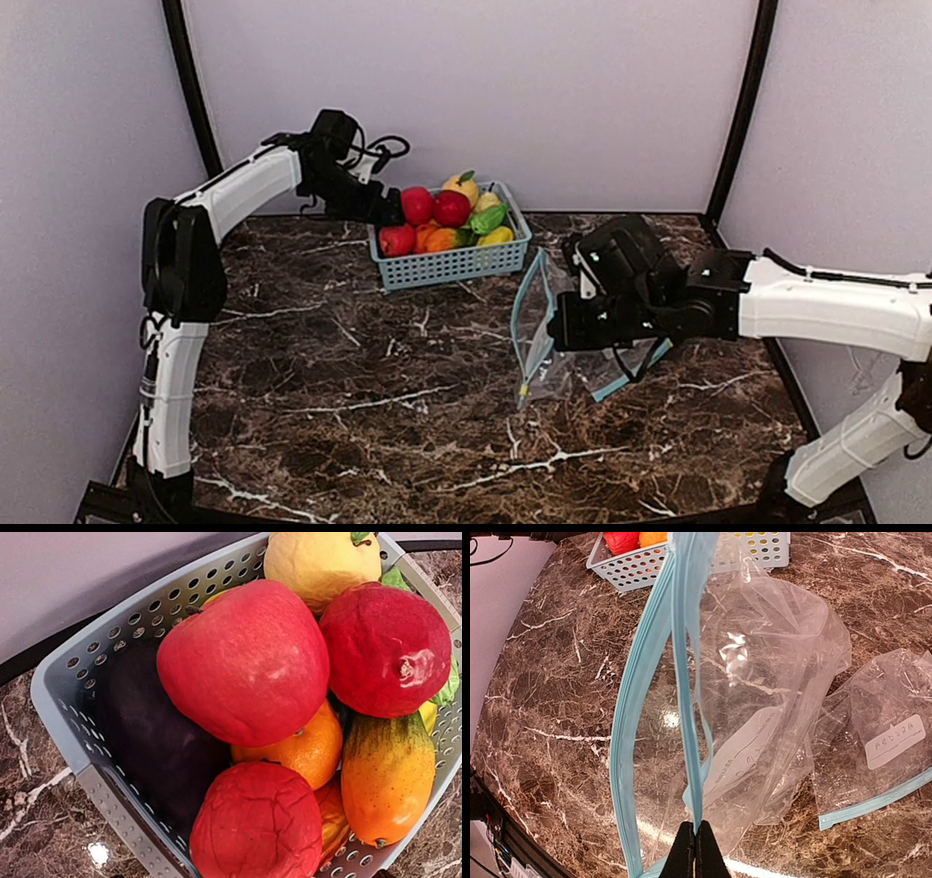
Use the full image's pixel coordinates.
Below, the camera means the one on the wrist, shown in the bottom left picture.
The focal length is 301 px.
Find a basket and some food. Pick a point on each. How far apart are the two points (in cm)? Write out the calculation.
Basket: at (130, 825), depth ≈ 12.7 cm
Food: at (260, 825), depth ≈ 11.7 cm
Gap in the image plane ≈ 5.9 cm
Depth gap = 12.7 - 11.7 = 1.0 cm
Distance = √(gap in the image plane² + depth gap²) = √(5.9² + 1.0²) = 6.0 cm
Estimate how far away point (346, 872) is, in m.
0.161
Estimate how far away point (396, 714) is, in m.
0.134
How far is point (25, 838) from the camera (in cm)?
18.4
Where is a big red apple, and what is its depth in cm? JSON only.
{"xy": [244, 664], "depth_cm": 10.2}
